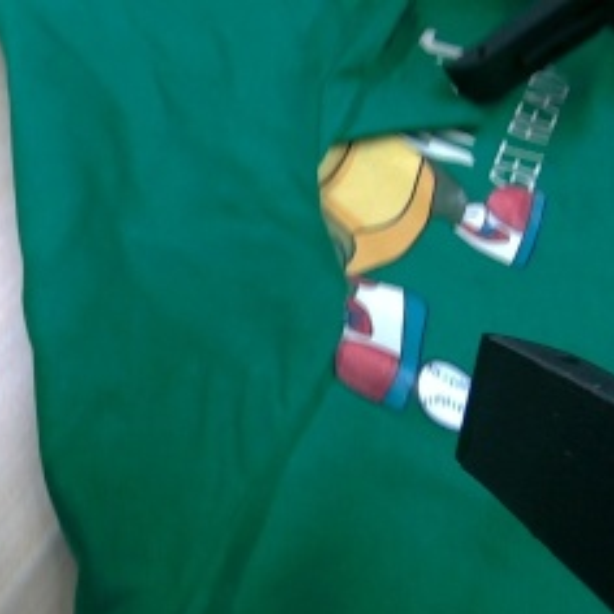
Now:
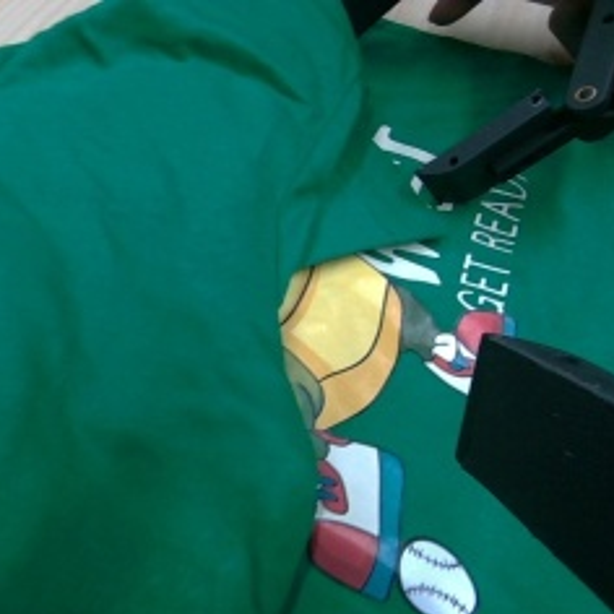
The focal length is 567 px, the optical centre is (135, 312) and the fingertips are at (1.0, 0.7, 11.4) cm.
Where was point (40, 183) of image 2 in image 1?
[100, 42]
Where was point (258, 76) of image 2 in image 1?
out of view
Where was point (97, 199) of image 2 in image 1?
[153, 59]
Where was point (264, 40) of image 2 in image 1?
out of view
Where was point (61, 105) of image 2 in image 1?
out of view
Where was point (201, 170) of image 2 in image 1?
[251, 42]
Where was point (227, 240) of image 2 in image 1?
[272, 106]
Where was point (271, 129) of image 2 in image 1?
[319, 9]
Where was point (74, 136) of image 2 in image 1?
[133, 5]
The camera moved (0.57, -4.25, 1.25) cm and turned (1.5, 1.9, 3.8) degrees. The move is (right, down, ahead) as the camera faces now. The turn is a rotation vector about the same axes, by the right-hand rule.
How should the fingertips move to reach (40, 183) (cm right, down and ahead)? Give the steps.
In image 1: (100, 42)
Lens distortion: small
Without the rotation = (100, 42) rotated by (-1.5, -1.9, -3.8) degrees = (64, 63)
Disparity in y = 63 - 183 = -120 px
Pixels from centre = 63 - 312 = -249 px
Depth = (focal length * move down - pixels from centre * move ahead) / disparity = (567 * (-4.25) - (-249) * 1.25) / (-120) = (-2409.75 - (-311.25)) / (-120) = -2098.5 / (-120) = 17.5 cm
Right of the camera = (x - centre x) * depth / focal length = (40 - 135) * 17.5 / 567 = -2.9 cm
Down from the camera = (y - centre y) * depth / focal length = (183 - 312) * 17.5 / 567 = -4.0 cm
Offset = (right, down, depth) - fingertips = (-2.9, -4.0, 17.5) - (1.0, 0.7, 11.4) = (-3.9, -4.7, 6.1) cm
Would the fingertips close on that exact spot? no
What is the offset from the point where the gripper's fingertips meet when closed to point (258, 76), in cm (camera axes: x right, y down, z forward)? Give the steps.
In image 1: out of view, so can't triangulate
Depth ≈ 19.2 cm
Right of the camera = (x - centre x) * depth / focal length = (258 - 135) * 19.2 / 567 = 4.2 cm
Down from the camera = (y - centre y) * depth / focal length = (76 - 312) * 19.2 / 567 = -8.0 cm
Offset = (right, down, depth) - fingertips = (4.2, -8.0, 19.2) - (1.0, 0.7, 11.4) = (3.2, -8.7, 7.8) cm
Would the fingertips close on that exact spot? no
